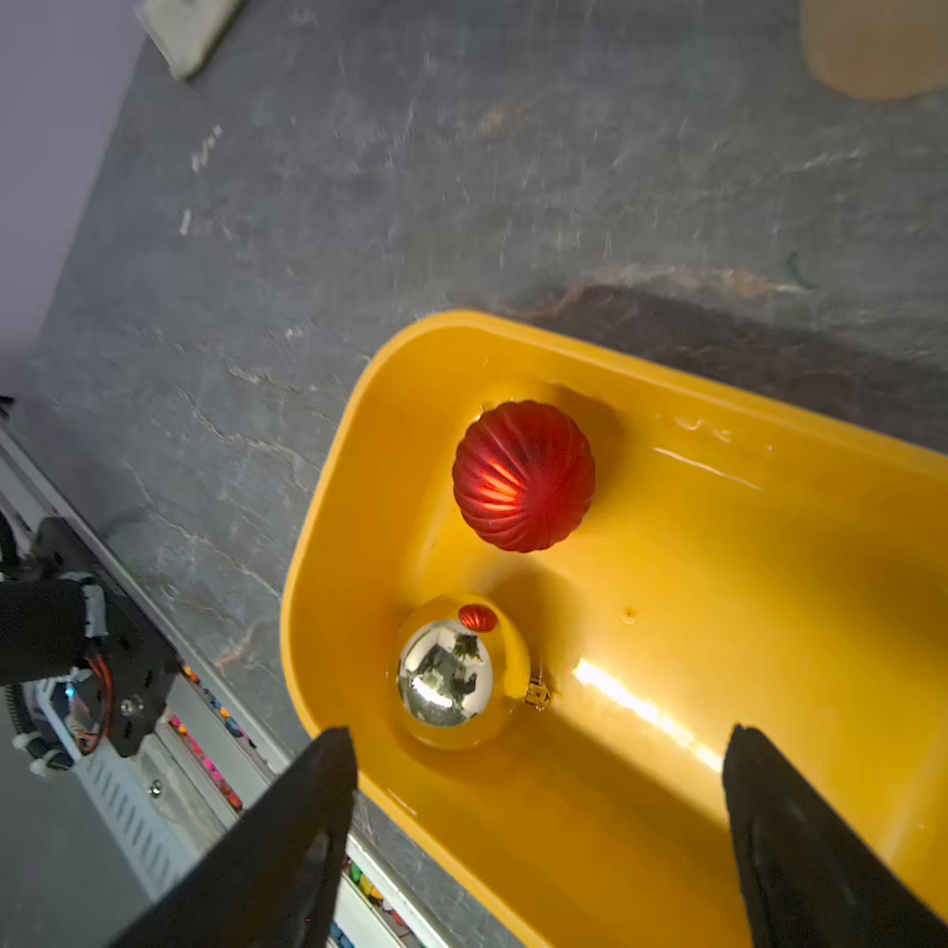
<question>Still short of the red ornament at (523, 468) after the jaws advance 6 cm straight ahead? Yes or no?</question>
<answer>yes</answer>
